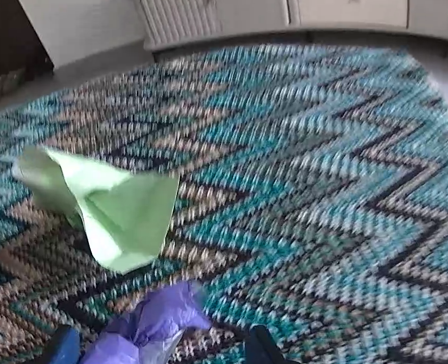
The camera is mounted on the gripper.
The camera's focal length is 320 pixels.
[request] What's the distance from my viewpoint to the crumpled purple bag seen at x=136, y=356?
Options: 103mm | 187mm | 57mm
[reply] 103mm
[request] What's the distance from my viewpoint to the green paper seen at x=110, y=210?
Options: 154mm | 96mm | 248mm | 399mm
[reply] 154mm
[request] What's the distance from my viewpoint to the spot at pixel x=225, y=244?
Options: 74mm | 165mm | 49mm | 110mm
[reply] 165mm
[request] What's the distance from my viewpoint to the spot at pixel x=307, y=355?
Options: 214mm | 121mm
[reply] 121mm
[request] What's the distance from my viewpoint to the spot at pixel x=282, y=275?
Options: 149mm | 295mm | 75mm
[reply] 149mm
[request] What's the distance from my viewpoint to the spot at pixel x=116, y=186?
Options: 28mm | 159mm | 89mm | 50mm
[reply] 159mm
